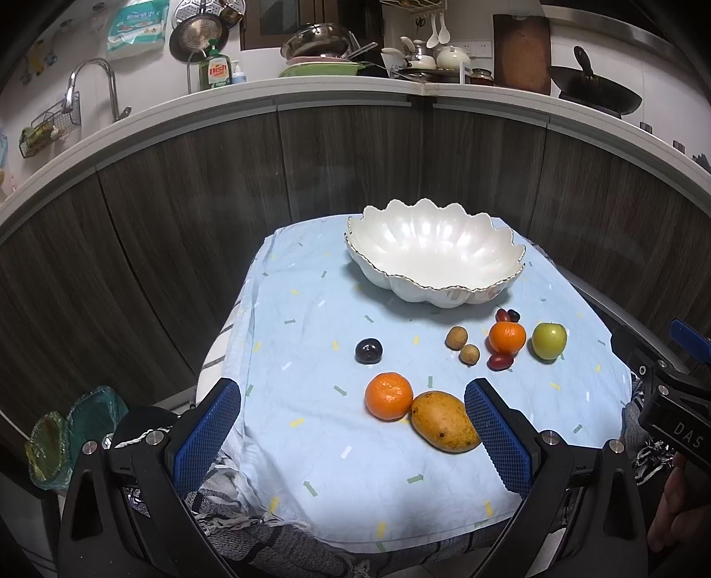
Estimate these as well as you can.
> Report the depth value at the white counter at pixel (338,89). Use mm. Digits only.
479
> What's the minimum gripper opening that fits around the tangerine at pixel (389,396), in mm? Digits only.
44
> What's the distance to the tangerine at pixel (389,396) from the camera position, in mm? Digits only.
227
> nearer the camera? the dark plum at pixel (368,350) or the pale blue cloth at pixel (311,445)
pale blue cloth
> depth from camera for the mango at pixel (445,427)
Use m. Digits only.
0.201
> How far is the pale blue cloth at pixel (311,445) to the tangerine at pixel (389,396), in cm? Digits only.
8.5
